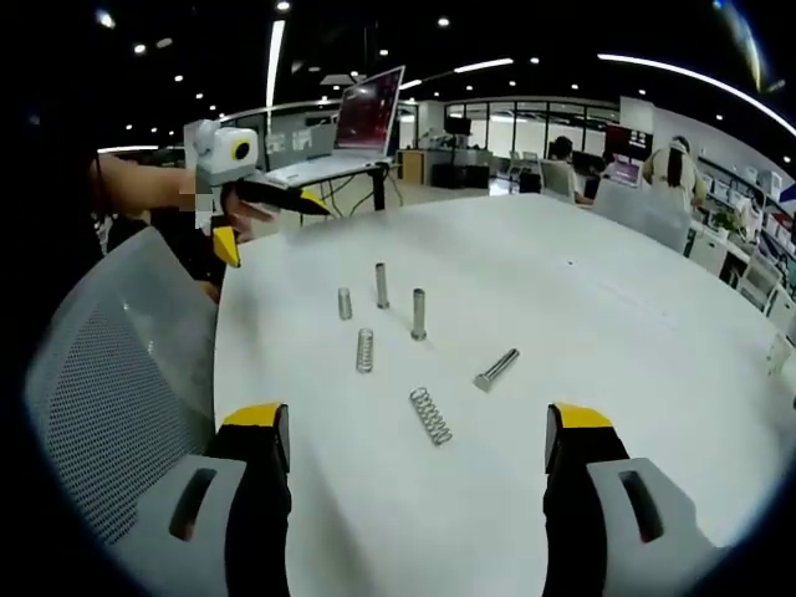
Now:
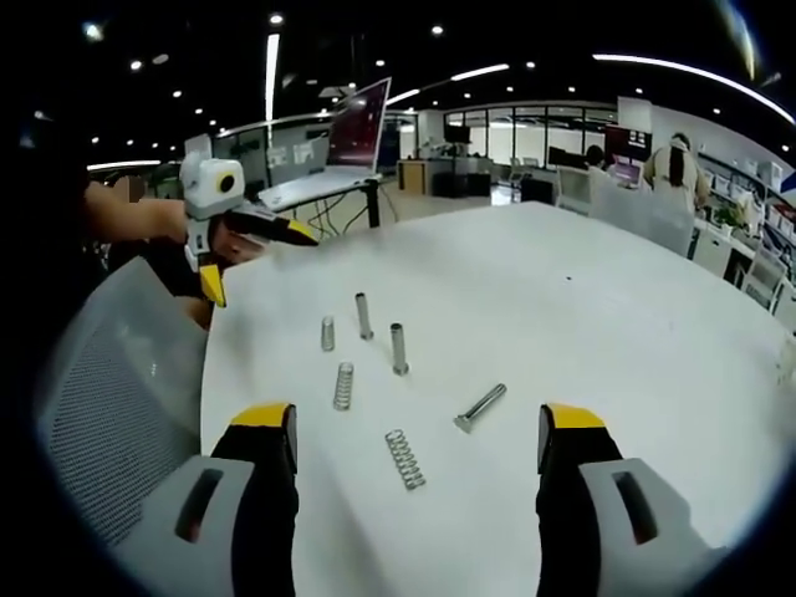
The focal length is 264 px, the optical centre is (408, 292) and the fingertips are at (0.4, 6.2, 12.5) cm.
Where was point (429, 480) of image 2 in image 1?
[454, 436]
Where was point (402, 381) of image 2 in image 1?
[420, 346]
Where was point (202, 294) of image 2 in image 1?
[214, 258]
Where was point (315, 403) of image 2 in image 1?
[335, 368]
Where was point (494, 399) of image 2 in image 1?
[509, 362]
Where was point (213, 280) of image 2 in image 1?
[227, 241]
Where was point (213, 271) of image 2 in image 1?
[227, 233]
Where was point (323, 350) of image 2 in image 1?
[341, 318]
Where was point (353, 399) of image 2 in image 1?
[375, 363]
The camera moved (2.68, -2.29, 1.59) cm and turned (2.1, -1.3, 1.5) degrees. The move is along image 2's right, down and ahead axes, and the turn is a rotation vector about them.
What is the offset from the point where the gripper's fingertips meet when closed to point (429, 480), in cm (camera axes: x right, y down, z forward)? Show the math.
Same point in image 1: (454, 436)
Lens distortion: large, but it has little effect on this depth
Without the rotation = (454, 436) rotated by (-2.1, 1.3, -1.5) degrees = (465, 448)
Shift in x = 465 - 429 = 36 px
Pixels from centre = 465 - 408 = 57 px
Depth = (focal length × move right - pixels from centre × move ahead) / shift = (264 × 2.68 - 57 × 1.59) / 36 = (707.52 - 90.63) / 36 = 616.89 / 36 = 17.1 cm
Right of the camera ≈ 1.7 cm
Down from the camera ≈ 15.0 cm
Offset = (right, down, depth) - fingertips = (1.7, 15.0, 17.1) - (0.4, 6.2, 12.5) = (1.3, 8.8, 4.6) cm
Is that point where the fingertips would close? no
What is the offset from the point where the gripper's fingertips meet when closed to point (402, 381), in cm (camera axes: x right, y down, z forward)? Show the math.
Same point in image 1: (420, 346)
Lens distortion: small
Without the rotation = (420, 346) rotated by (-2.1, 1.3, -1.5) degrees = (428, 356)
Shift in x = 428 - 402 = 26 px
Pixels from centre = 428 - 408 = 20 px
Depth = (focal length × move right - pixels from centre × move ahead) / shift = (264 × 2.68 - 20 × 1.59) / 26 = (707.52 - 31.8) / 26 = 675.72 / 26 = 26.0 cm
Right of the camera ≈ -0.6 cm
Down from the camera ≈ 9.1 cm
Offset = (right, down, depth) - fingertips = (-0.6, 9.1, 26.0) - (0.4, 6.2, 12.5) = (-1.0, 2.9, 13.5) cm
Is that point where the fingertips would close? no
